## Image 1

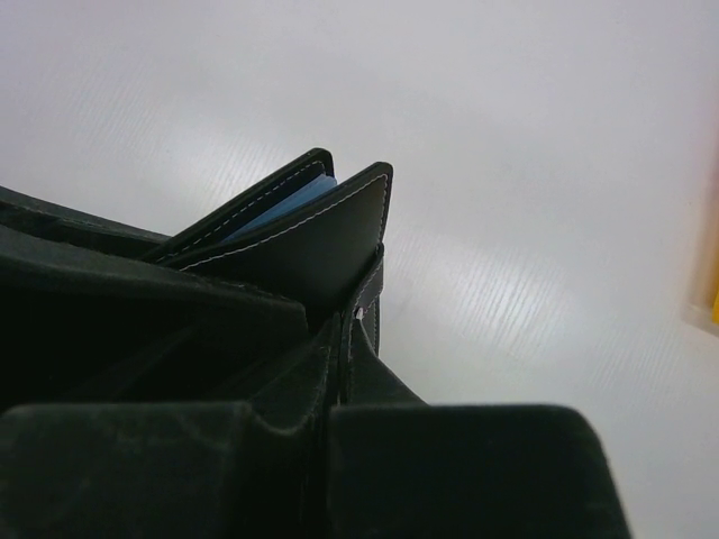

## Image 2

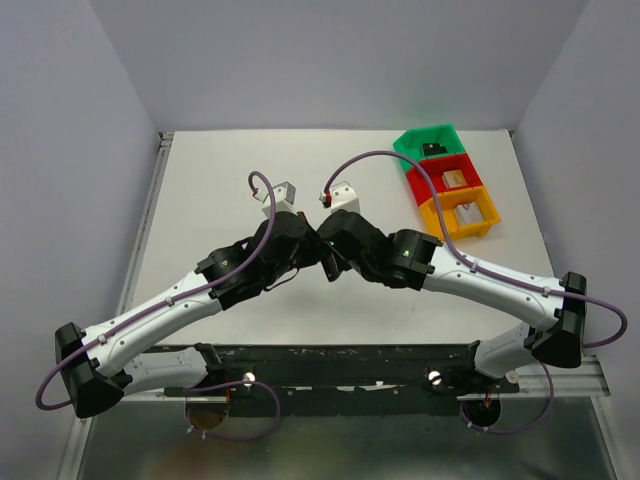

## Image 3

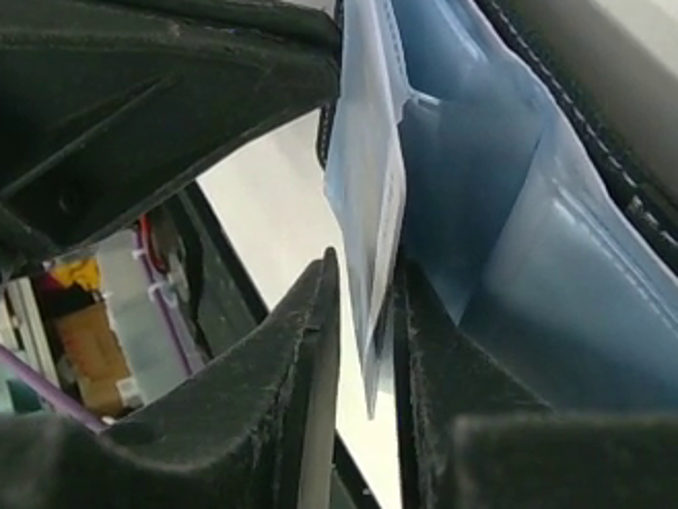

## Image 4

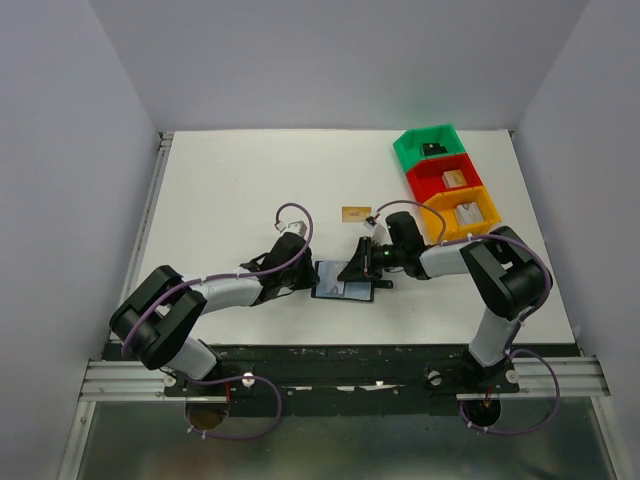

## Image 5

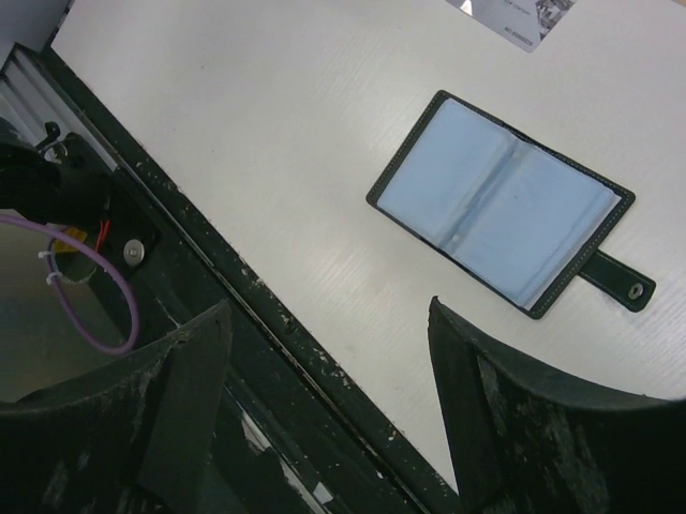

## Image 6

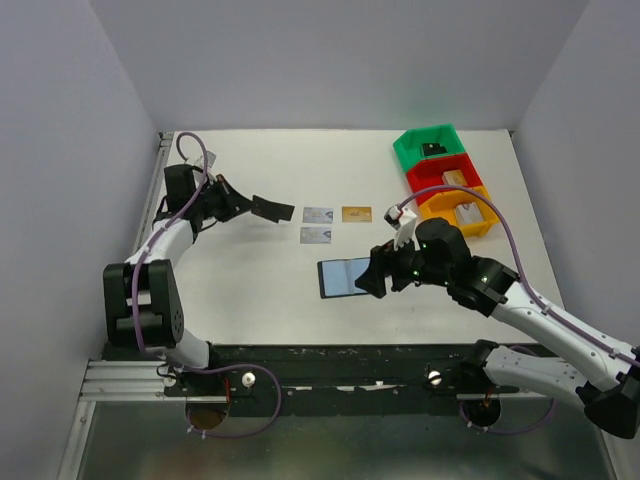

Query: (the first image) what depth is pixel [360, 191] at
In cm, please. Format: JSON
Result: {"estimate_cm": 13.0}
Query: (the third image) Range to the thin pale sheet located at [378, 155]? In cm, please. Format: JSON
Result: {"estimate_cm": 13.6}
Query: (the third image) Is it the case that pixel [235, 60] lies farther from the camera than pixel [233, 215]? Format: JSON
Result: {"estimate": false}
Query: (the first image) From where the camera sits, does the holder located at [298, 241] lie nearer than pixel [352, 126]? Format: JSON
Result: {"estimate": true}
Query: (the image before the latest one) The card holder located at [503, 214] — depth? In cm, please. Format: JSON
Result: {"estimate_cm": 29.5}
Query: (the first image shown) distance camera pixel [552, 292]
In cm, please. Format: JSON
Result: {"estimate_cm": 36.8}
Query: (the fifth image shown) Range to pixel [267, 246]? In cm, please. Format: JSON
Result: {"estimate_cm": 38.1}
